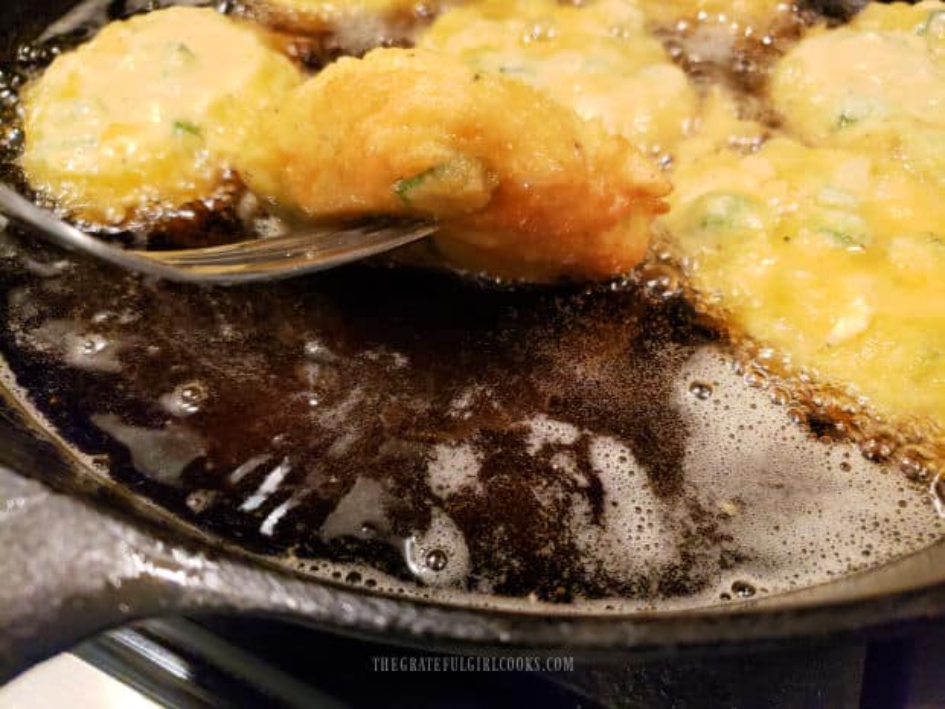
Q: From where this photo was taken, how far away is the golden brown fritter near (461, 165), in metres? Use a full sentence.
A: The golden brown fritter near (461, 165) has a depth from the camera of 0.224 metres.
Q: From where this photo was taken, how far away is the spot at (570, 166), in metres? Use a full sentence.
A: The spot at (570, 166) has a depth from the camera of 0.230 metres.
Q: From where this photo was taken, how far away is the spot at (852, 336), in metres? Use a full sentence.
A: The spot at (852, 336) has a depth from the camera of 0.232 metres.
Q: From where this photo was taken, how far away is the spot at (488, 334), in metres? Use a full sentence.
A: The spot at (488, 334) has a depth from the camera of 0.242 metres.
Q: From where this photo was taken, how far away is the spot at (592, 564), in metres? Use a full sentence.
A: The spot at (592, 564) has a depth from the camera of 0.209 metres.
